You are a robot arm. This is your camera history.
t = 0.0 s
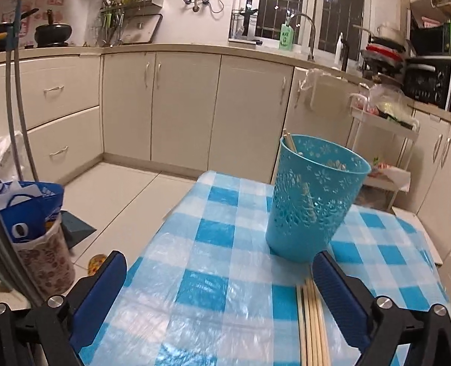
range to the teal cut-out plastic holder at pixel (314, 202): 26.7 cm
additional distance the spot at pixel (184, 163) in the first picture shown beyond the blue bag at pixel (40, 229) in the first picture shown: 92.1 cm
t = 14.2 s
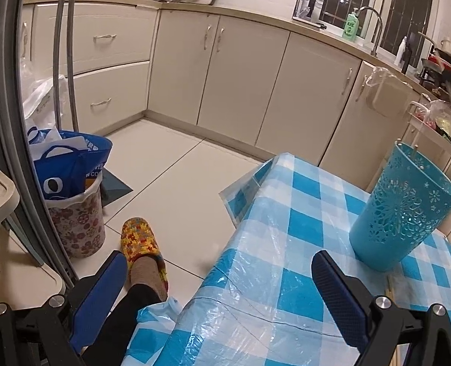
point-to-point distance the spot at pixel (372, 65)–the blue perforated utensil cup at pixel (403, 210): 99.1 cm
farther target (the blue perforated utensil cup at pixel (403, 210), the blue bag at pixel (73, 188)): the blue bag
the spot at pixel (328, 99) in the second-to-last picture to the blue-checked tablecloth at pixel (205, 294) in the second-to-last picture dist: 102.6 cm
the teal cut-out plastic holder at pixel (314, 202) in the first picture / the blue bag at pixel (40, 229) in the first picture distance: 65.2 cm
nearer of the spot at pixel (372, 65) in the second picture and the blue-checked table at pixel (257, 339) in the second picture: the blue-checked table at pixel (257, 339) in the second picture
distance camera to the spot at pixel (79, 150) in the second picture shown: 43.0 cm
